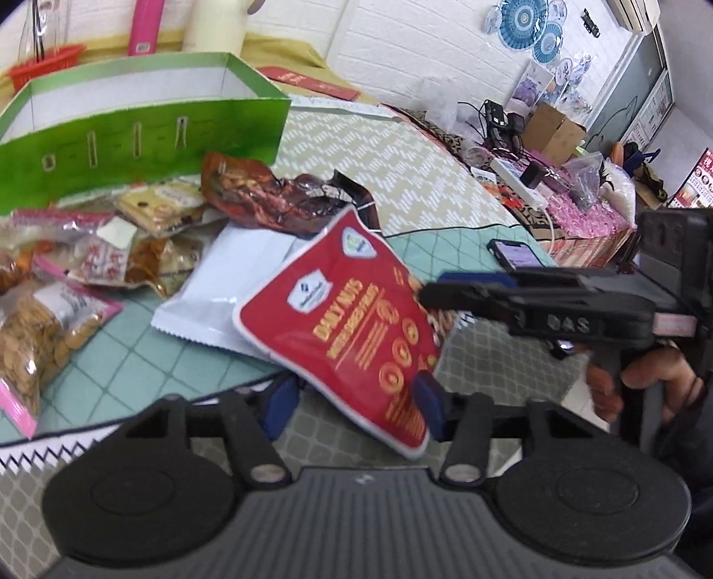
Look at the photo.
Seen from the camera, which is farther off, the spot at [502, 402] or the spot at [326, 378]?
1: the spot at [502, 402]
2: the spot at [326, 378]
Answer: 1
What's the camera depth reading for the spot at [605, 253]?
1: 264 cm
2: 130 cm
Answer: 2
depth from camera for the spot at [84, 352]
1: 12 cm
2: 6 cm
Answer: 1
